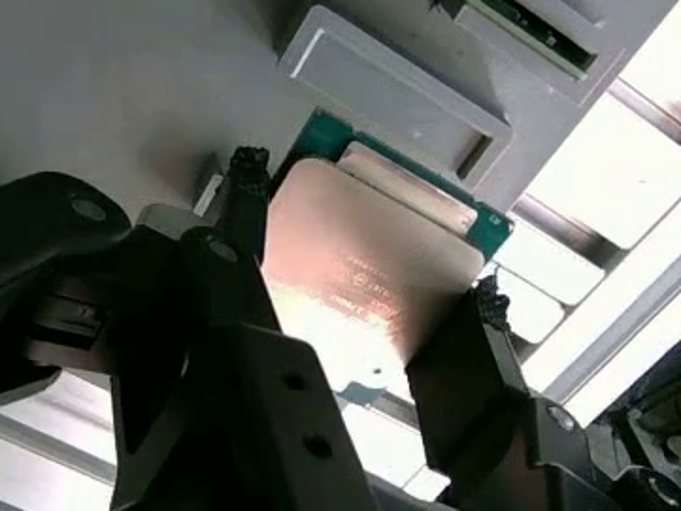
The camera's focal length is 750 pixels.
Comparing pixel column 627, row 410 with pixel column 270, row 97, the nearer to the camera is pixel column 270, row 97.
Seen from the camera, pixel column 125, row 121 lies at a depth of 19.4 centimetres.
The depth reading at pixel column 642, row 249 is 22.5 centimetres.
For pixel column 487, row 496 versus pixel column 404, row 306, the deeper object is pixel column 404, row 306.
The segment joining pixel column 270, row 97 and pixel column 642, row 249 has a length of 11.8 centimetres.
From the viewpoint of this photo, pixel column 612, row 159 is 21.1 centimetres away.
